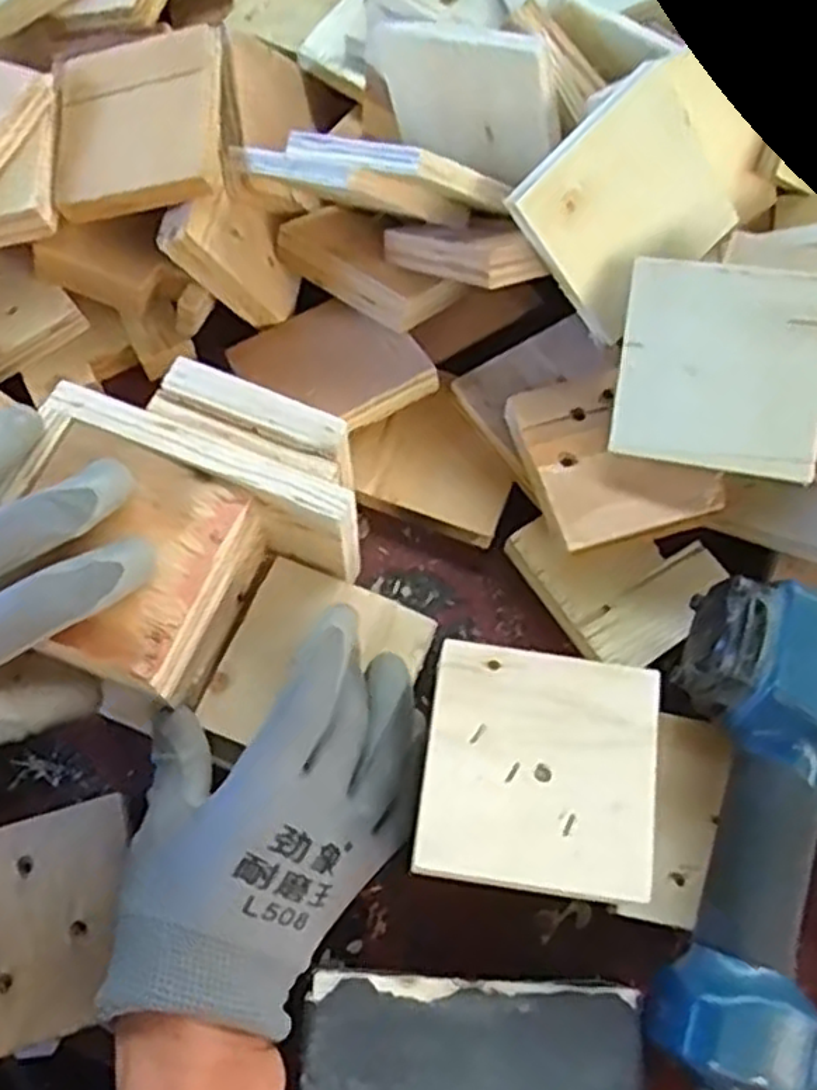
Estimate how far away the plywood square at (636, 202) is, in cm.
39.8
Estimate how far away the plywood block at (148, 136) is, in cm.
43.4
